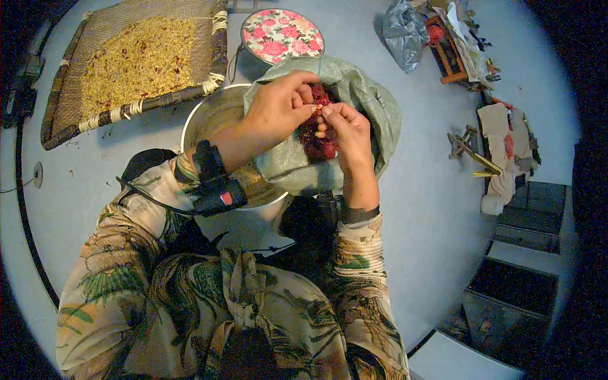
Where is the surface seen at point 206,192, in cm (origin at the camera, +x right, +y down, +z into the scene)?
(-10.8, 0.6, 23.3)

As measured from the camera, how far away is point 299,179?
1.338 ft

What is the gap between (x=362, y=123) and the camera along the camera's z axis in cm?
27.5

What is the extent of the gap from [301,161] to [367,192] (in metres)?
0.20

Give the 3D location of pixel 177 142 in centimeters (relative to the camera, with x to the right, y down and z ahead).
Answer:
(-24.5, -9.8, 36.2)

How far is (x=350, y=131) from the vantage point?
27.3cm

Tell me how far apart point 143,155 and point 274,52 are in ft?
1.51

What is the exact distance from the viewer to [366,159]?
280 mm

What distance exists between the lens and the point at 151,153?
0.30 m

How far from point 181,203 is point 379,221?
0.994 ft

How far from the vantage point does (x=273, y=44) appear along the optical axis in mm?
481

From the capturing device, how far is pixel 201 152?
0.753 feet

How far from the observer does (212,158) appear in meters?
0.23

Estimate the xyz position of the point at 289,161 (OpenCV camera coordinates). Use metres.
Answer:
(-0.003, -0.062, 0.446)

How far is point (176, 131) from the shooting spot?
359 millimetres
